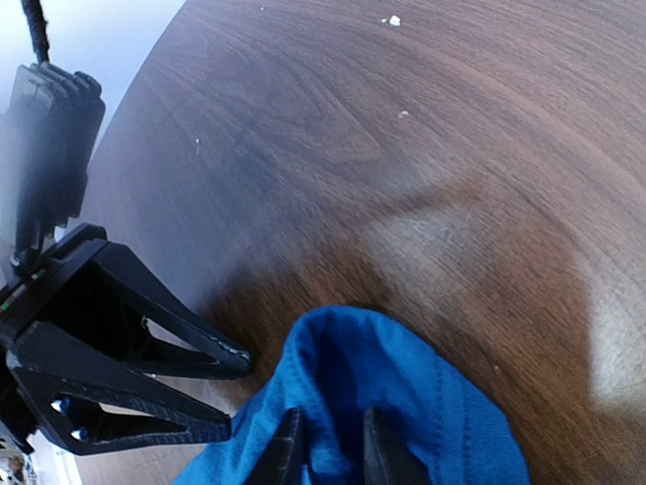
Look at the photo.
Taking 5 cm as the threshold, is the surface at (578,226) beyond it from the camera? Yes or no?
Yes
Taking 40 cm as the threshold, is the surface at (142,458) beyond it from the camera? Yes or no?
No
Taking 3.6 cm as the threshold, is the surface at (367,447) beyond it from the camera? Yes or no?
Yes
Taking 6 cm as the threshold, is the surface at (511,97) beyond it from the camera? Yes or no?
Yes
